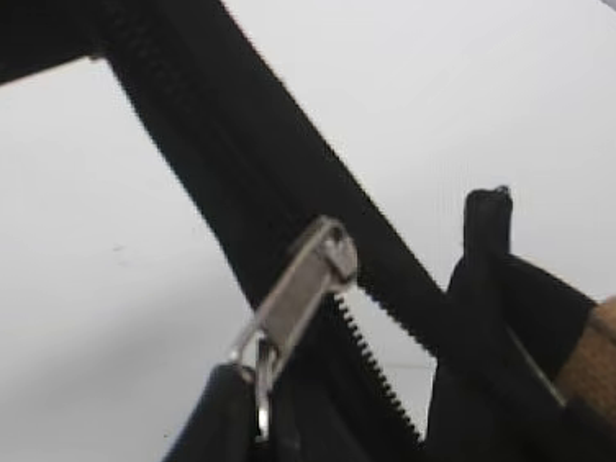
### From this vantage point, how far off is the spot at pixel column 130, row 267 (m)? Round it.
approx. 0.38 meters

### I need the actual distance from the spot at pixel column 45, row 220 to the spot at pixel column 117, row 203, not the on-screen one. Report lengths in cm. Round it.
approx. 4 centimeters

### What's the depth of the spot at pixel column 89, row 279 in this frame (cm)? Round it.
approx. 38 centimeters

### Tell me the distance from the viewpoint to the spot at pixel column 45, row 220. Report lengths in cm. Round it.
approx. 41 centimeters

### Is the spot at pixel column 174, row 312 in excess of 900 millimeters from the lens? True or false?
false

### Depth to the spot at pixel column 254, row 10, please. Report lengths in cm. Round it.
approx. 50 centimeters

